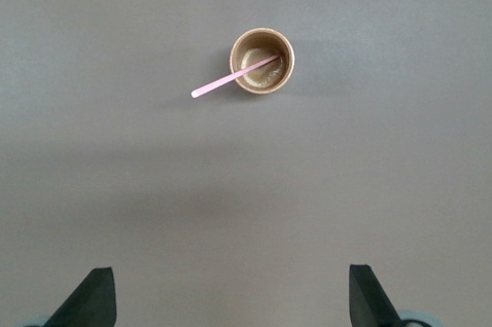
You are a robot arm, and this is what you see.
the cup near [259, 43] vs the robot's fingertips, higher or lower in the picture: higher
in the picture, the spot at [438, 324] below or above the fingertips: below
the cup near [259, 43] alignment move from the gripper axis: right 1.6 cm, up 13.0 cm
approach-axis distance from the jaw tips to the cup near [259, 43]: 40.4 cm
